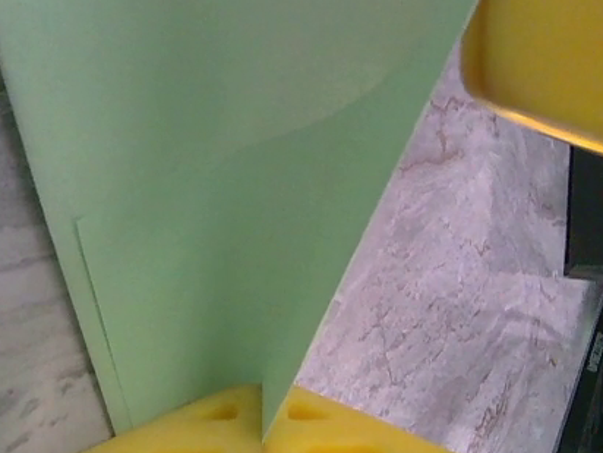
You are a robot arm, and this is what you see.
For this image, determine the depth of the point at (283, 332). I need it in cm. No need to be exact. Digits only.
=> 8
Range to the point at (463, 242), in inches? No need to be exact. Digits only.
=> 8
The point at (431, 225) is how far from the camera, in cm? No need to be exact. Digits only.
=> 17
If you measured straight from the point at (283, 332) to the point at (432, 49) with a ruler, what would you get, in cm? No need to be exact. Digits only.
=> 4
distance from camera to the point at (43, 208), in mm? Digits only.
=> 67
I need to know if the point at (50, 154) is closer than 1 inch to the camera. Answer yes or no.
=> no
